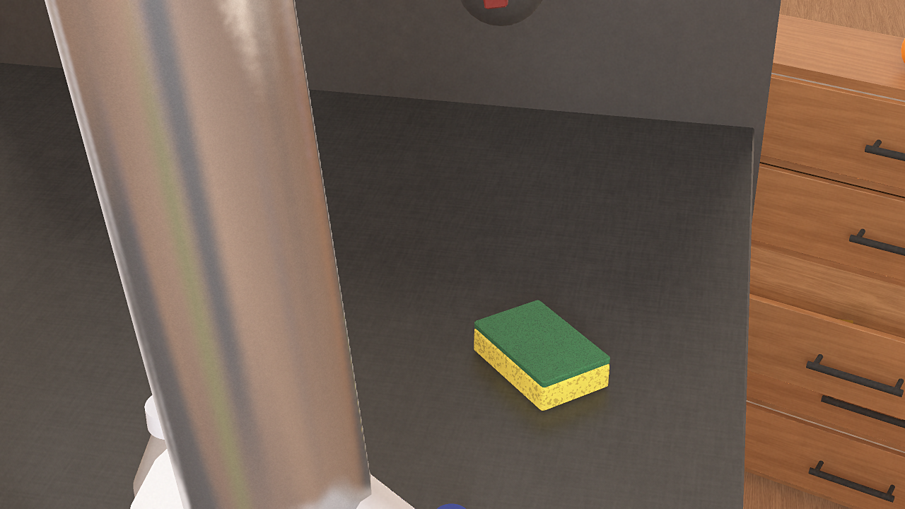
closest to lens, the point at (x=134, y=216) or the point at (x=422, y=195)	point at (x=134, y=216)
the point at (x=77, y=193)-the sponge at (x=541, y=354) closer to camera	sponge at (x=541, y=354)
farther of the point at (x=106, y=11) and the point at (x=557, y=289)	point at (x=557, y=289)
